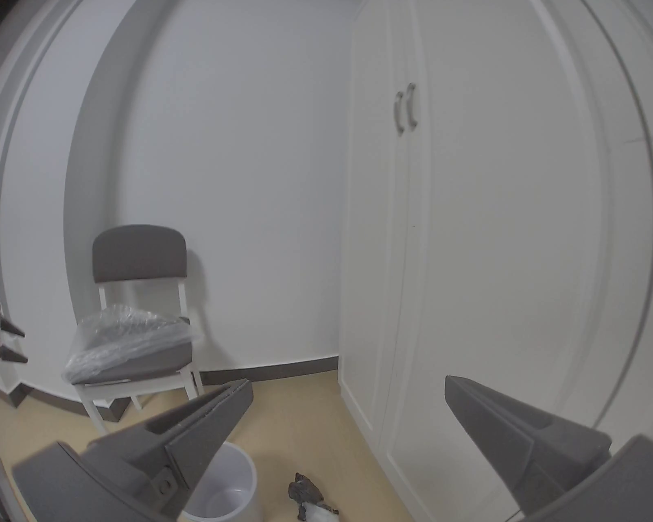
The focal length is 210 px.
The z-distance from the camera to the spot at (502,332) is 8.4in.
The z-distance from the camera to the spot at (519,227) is 7.7in.
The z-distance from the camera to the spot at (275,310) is 38.8in.
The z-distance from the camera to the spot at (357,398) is 26.7in.
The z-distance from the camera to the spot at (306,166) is 36.7in.
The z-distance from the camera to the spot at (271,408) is 31.9in.
